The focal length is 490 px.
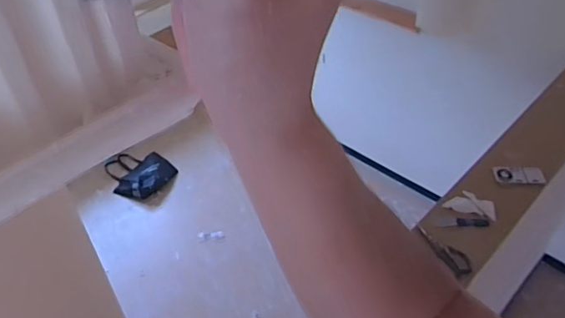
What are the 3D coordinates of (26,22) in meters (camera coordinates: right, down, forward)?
(-0.103, -0.055, 0.190)

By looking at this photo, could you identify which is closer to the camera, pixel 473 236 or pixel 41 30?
pixel 41 30

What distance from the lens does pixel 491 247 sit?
169.3 centimetres

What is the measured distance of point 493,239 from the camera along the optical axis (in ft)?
5.593

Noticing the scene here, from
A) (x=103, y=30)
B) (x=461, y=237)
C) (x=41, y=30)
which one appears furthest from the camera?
(x=461, y=237)

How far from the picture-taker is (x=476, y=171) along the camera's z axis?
6.090 feet

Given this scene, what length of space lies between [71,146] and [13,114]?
0.027 metres

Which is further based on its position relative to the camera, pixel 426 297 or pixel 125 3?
pixel 426 297

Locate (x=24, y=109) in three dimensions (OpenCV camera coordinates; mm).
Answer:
(-112, -21, 206)

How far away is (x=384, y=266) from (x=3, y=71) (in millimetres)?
227

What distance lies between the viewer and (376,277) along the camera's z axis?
0.300 meters

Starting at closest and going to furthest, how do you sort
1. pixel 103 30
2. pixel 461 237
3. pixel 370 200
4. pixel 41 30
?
pixel 41 30 → pixel 103 30 → pixel 370 200 → pixel 461 237

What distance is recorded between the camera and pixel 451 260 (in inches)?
64.31

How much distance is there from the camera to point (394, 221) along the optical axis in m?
0.321

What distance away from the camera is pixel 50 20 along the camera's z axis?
197mm

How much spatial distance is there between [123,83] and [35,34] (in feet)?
0.163

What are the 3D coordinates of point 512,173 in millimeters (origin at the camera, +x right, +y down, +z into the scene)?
(881, 54, 1961)

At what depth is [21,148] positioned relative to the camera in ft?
0.700

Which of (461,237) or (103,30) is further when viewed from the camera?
(461,237)

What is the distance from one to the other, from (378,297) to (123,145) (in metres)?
0.178

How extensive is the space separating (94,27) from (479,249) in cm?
166.5

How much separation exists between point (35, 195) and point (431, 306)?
0.823 ft

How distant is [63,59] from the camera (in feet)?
0.686
